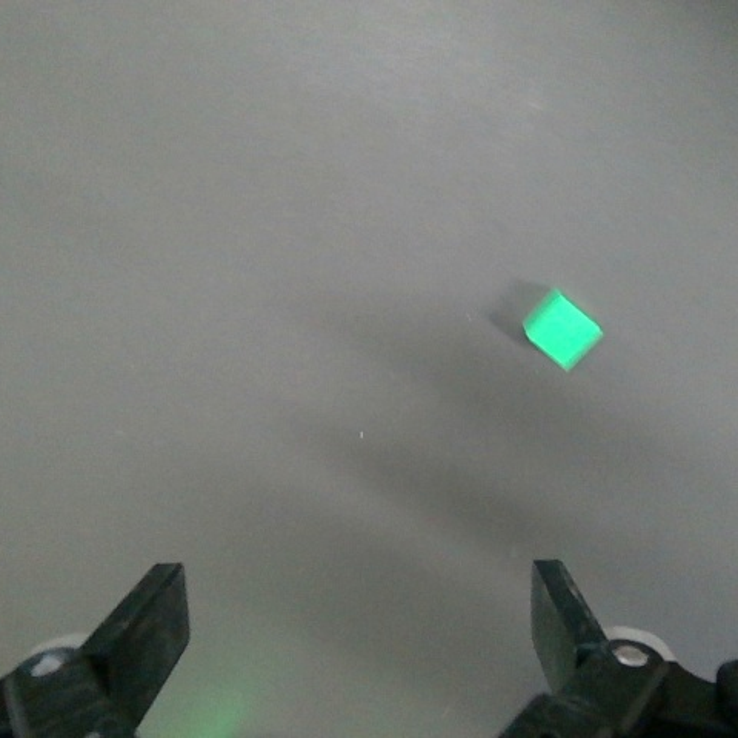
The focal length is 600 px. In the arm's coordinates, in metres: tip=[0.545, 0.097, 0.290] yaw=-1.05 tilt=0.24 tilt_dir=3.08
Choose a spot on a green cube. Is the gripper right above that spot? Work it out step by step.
Green cube: at (558, 329)
Going straight down, the gripper lands at: (435, 346)
Gap right in the image ≈ 0.088 m
Gap up in the image ≈ 0.016 m
Image right, in the arm's axes = (cos(yaw), sin(yaw)) = (cos(-1.05), sin(-1.05)) = (0.498, -0.867)
Image up, in the arm's axes = (-sin(yaw), cos(yaw)) = (0.867, 0.498)
Move = gap right · image right + gap up · image up = 0.088 · (0.498, -0.867) + 0.016 · (0.867, 0.498) = (0.058, -0.068) m
New position = tip + move = (0.545, 0.097) + (0.058, -0.068) = (0.603, 0.029) m
Length of the move = √(0.058² + (-0.068)²) = 0.089 m
Lined up (within 0.02 m)? 0.089 ≥ 0.02, so no
